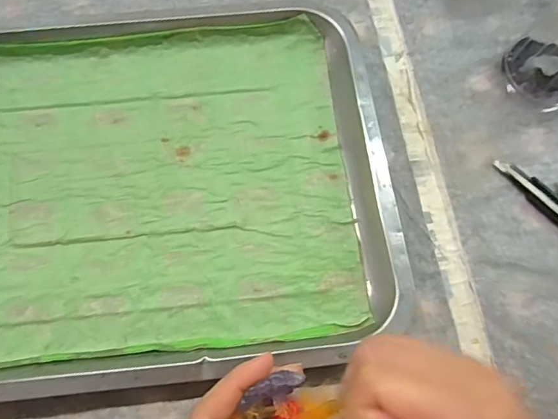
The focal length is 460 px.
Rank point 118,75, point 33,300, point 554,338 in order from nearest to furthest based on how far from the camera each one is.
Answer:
point 33,300 < point 554,338 < point 118,75

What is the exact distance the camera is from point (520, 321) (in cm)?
30.9

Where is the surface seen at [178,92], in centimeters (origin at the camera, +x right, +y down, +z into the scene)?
(-7.7, -8.7, 34.0)

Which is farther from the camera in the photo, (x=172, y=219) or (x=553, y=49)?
(x=553, y=49)

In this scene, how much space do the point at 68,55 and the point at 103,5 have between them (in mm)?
58

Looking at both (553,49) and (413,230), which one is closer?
(413,230)

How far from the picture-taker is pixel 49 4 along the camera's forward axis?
360 millimetres

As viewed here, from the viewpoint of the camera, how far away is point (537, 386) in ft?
0.969

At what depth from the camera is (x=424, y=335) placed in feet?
0.988

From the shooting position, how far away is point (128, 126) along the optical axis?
0.328 metres

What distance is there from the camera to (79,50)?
33.8cm

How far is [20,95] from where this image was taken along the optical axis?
1.072ft

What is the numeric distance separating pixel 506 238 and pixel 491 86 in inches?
4.76

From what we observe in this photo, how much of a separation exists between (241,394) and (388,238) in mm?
147

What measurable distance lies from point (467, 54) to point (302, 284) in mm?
229

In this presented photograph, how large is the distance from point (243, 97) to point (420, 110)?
0.133m

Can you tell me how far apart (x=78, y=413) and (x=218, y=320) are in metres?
0.102

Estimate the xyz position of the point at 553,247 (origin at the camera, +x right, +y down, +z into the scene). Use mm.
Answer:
(184, 27, 331)

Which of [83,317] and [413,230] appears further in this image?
[413,230]

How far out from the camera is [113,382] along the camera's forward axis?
0.832 ft

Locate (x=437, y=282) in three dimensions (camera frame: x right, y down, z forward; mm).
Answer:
(103, 49, 315)

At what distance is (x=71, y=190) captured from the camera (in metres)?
0.308

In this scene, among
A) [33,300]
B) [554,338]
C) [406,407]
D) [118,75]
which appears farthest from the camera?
[118,75]
